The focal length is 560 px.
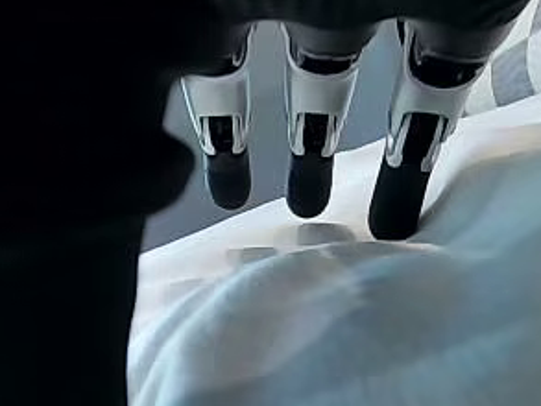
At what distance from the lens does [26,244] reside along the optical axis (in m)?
0.051

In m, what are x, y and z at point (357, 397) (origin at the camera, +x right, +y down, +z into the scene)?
(0.014, 0.032, 0.088)

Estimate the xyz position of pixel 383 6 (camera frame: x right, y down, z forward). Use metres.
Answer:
(0.016, -0.027, 0.087)

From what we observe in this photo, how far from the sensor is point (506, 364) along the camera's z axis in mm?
90

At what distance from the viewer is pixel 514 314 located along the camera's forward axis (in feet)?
0.329

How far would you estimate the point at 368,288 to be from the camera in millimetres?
120

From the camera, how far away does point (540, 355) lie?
0.091 meters

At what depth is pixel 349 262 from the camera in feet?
0.442

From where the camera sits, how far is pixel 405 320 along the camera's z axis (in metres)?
0.106

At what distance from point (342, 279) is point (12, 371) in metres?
0.083

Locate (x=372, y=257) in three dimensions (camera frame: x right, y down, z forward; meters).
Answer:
(0.024, 0.013, 0.134)

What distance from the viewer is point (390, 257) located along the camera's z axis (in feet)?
0.434

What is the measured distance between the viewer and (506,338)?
0.095m
